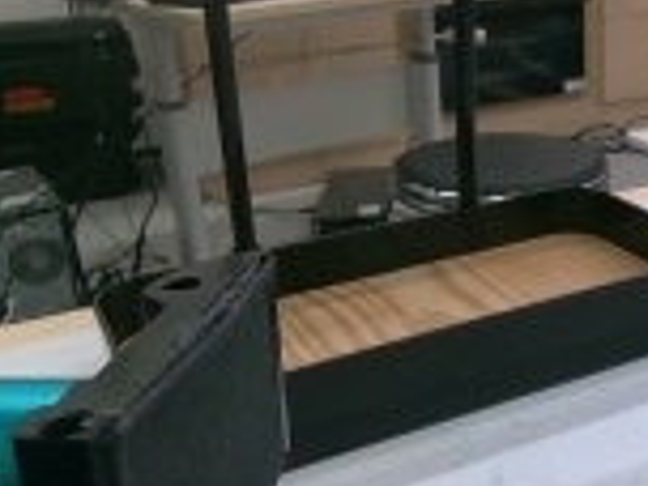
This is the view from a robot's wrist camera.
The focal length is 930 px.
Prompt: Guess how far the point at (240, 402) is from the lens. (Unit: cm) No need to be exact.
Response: 9

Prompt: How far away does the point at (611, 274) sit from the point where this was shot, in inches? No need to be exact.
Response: 13

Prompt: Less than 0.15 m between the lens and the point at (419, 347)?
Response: No

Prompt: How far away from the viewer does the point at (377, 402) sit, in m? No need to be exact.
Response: 0.27

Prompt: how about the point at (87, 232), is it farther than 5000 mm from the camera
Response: No

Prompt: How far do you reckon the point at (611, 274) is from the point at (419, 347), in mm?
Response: 108

